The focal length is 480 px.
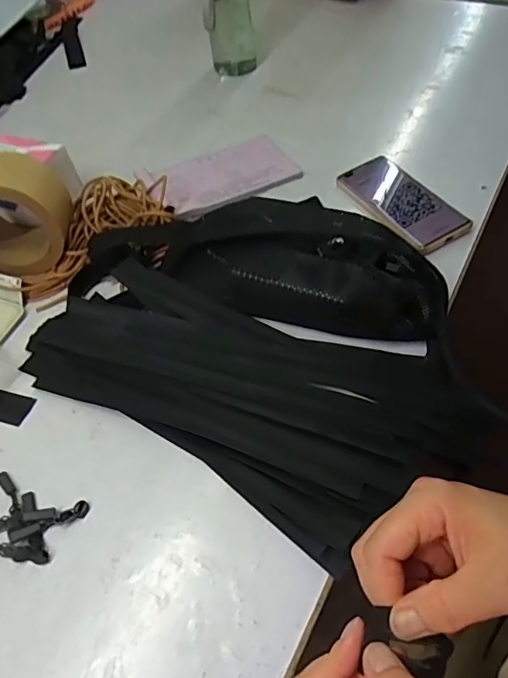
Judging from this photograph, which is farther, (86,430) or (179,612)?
(86,430)

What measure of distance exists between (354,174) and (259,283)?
242 millimetres

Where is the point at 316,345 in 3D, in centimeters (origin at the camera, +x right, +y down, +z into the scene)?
(6.2, 0.7, 47.0)

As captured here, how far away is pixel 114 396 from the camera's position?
1.459 feet

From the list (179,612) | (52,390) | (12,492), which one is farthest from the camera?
(52,390)

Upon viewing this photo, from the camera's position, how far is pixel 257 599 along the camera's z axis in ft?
1.12

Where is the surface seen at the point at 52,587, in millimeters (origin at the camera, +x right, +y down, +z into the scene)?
(-151, 188, 358)

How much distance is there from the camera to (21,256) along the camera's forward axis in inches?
21.65

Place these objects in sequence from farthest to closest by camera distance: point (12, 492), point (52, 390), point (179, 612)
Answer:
point (52, 390)
point (12, 492)
point (179, 612)

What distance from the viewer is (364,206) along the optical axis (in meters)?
0.58

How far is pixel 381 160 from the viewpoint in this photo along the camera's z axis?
2.018ft

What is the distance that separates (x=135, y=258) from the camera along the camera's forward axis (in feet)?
1.72

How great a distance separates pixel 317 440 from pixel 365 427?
4.3 cm

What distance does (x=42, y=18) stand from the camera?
95.0cm

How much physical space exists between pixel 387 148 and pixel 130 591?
611 millimetres

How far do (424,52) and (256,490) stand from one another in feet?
3.43

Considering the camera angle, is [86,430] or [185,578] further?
[86,430]

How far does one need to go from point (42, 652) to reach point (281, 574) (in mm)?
176

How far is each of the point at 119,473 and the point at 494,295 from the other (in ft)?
5.80

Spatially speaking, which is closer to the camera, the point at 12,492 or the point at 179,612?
the point at 179,612

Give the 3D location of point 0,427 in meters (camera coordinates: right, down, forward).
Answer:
(-0.231, 0.083, 0.449)

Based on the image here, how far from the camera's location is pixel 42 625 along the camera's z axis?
343 millimetres

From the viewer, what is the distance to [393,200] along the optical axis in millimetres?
580
